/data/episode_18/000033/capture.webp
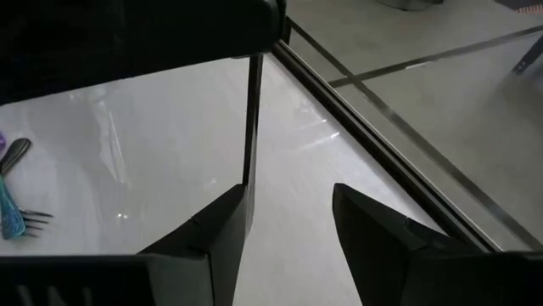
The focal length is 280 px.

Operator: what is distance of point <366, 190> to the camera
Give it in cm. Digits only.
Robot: 32.7
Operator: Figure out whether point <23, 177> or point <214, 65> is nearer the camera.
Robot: point <23, 177>
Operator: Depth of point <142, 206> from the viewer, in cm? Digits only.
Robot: 28.5
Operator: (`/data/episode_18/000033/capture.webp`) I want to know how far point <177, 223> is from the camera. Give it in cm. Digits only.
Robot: 27.8
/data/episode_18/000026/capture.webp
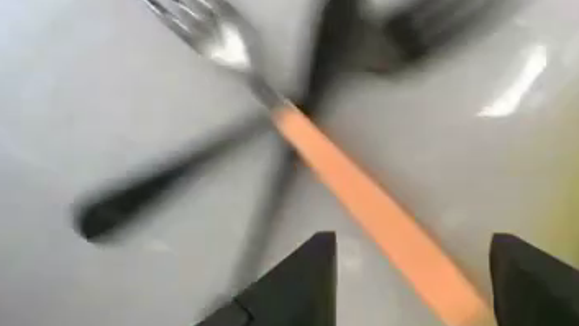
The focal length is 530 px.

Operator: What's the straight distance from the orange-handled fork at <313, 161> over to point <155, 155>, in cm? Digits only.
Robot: 6.9
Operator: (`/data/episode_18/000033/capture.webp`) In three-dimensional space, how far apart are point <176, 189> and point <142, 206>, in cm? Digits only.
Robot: 3.8
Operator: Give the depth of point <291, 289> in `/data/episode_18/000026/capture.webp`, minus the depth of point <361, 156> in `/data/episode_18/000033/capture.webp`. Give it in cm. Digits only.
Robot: -28.2
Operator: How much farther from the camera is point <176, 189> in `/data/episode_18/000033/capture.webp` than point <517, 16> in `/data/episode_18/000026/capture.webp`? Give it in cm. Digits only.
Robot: 11.1
